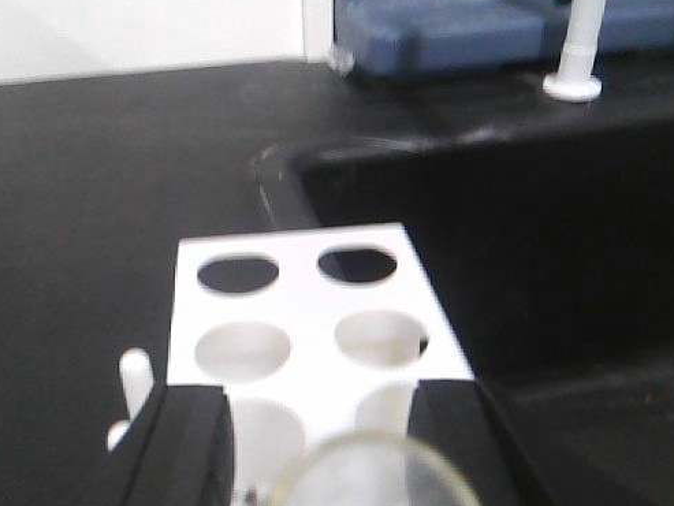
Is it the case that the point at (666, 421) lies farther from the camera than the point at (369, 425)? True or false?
true
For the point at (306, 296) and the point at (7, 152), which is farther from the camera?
the point at (7, 152)
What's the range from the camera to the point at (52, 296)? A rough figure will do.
approx. 34 centimetres
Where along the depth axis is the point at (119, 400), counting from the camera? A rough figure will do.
approx. 28 centimetres
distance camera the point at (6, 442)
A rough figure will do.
approx. 26 centimetres
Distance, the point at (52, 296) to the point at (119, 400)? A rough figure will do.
approx. 9 centimetres
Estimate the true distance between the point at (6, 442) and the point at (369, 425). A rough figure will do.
approx. 18 centimetres
